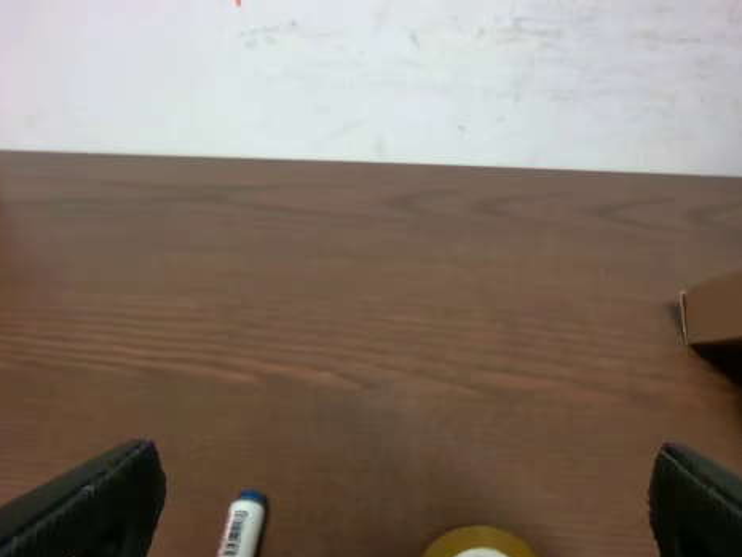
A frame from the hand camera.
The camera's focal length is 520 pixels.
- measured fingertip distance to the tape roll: 0.144 meters.
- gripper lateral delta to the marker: Left by 0.067 meters.
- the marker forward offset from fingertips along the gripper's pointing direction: 0.091 meters.
